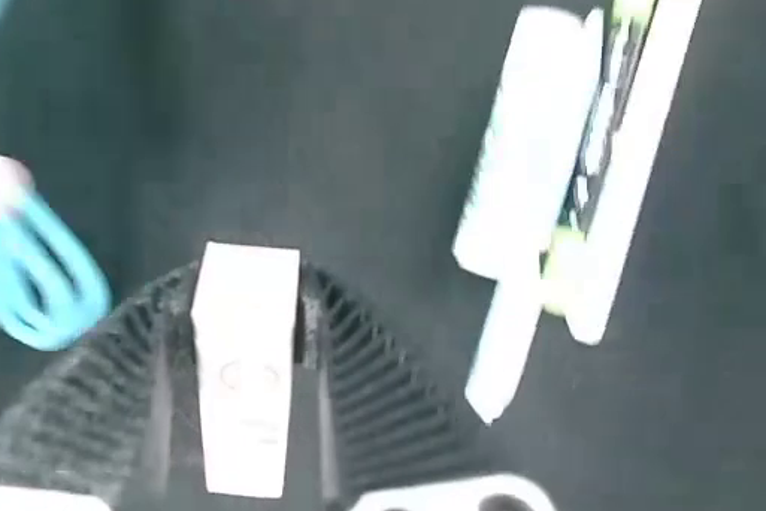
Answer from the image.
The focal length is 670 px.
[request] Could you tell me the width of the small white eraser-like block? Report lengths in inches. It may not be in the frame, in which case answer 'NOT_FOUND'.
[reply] 0.7 inches.
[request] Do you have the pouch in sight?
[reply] Nope.
